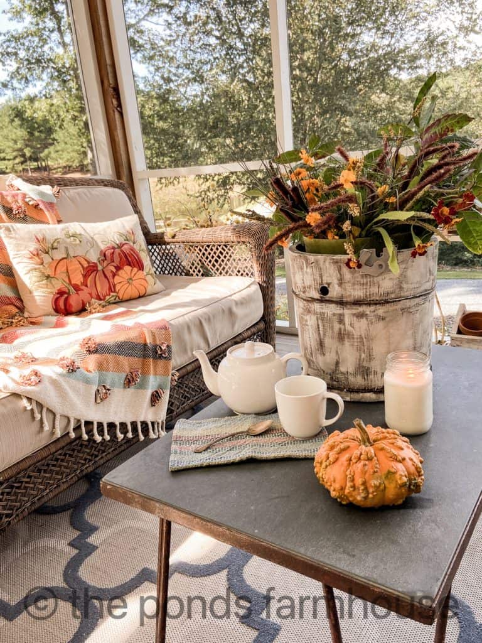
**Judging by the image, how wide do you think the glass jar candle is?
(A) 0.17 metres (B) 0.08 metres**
B

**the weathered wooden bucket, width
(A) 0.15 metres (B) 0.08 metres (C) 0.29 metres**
C

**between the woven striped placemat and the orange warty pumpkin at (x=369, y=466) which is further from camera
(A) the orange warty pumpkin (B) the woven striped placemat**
B

